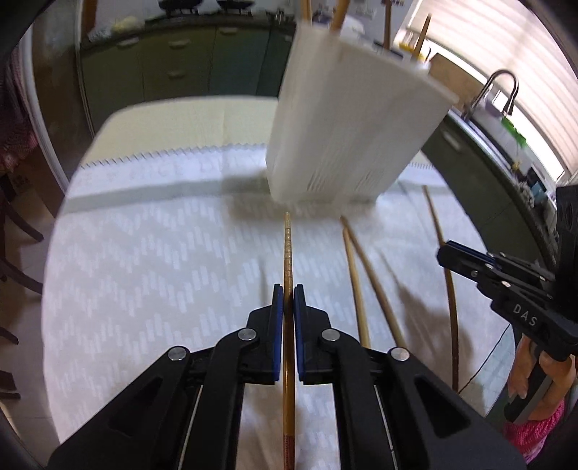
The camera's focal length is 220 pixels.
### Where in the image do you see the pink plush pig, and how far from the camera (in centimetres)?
This photo doesn't show any pink plush pig.

### Are the camera and the point at 370,261 less than 13 cm apart? (Y/N)
N

### The pale cloth at 144,260 closer than 10 cm to the lens? (Y/N)
N

